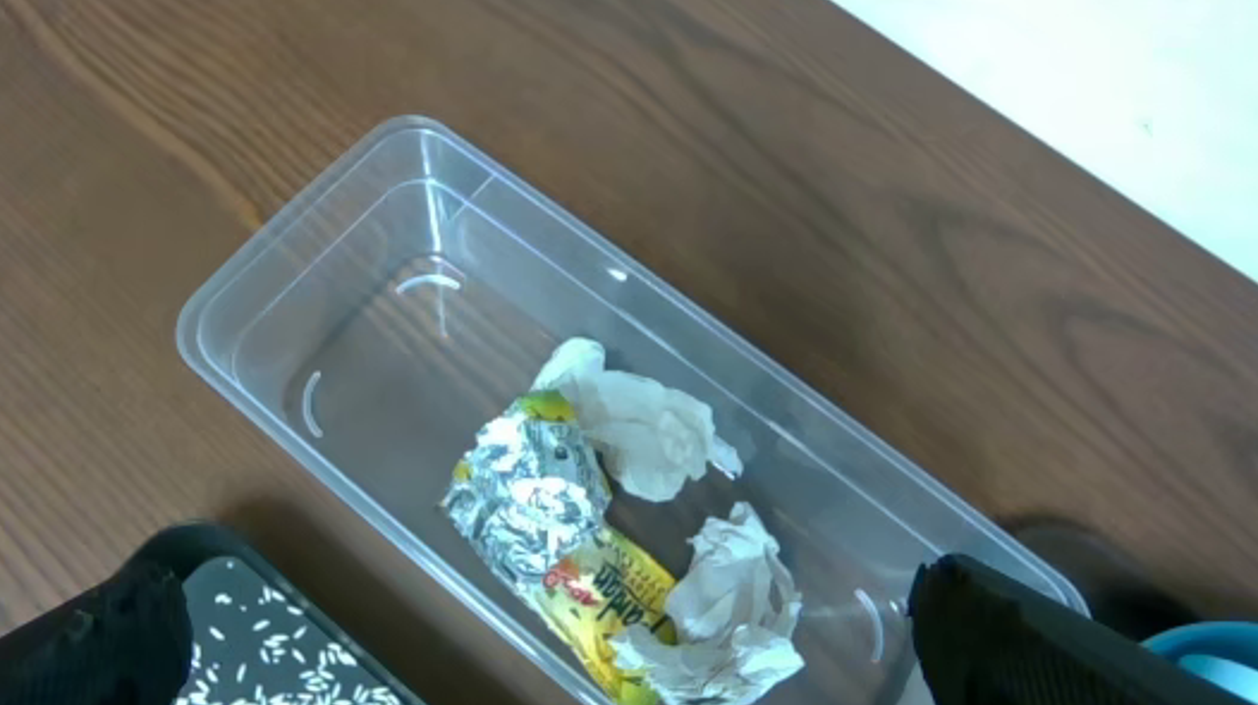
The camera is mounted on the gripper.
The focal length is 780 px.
Q1. Exchanging the crinkled foil wrapper at pixel column 527, row 500 with the paper wad at pixel column 735, row 603, does the crinkled foil wrapper at pixel column 527, row 500 travel toward the image's right or left side?
A1. right

Q2. In this photo, which edge of the paper wad at pixel column 735, row 603 faces toward the crinkled foil wrapper at pixel column 527, row 500: right or left?
A2. left

